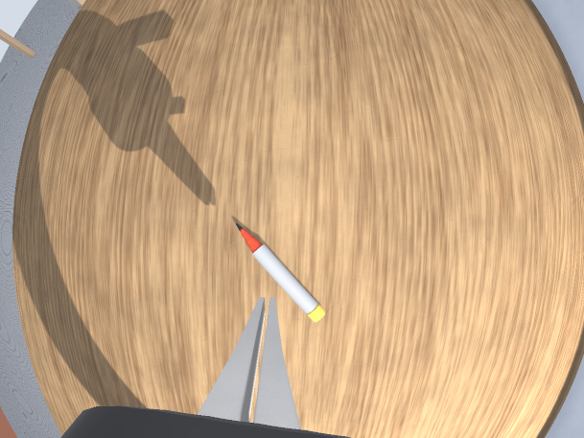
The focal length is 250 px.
- Need depth of the spot at <93, 151> from the camera. I need it in cm. Use a full sentence.
- The distance from the camera to the spot at <93, 151> comes out to 23.4 cm.
- What is the Euclidean distance between the spot at <502, 143> and the spot at <117, 305> (cm)? Use a full sentence.
- The 3D distance between the spot at <502, 143> and the spot at <117, 305> comes to 50.0 cm.
- camera to the marker at <283, 277> distance pls
I need it in cm. Use a full sentence.
- The distance from the camera to the marker at <283, 277> is 20.2 cm.
- Give me the range from the camera to the spot at <370, 421>. I need it in cm. Use a full sentence.
- The distance from the camera to the spot at <370, 421> comes out to 20.3 cm.
- Depth reading at the spot at <325, 57> (cm)? Use a full sentence.
- The camera sees the spot at <325, 57> at a depth of 22.6 cm.
